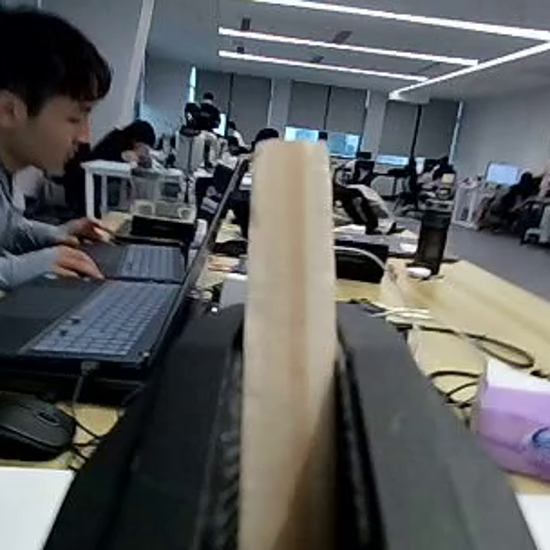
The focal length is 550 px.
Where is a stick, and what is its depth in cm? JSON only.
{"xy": [286, 400], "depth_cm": 7.0}
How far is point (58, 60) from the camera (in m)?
0.917
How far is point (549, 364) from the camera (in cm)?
89.4
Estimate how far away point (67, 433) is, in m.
0.508
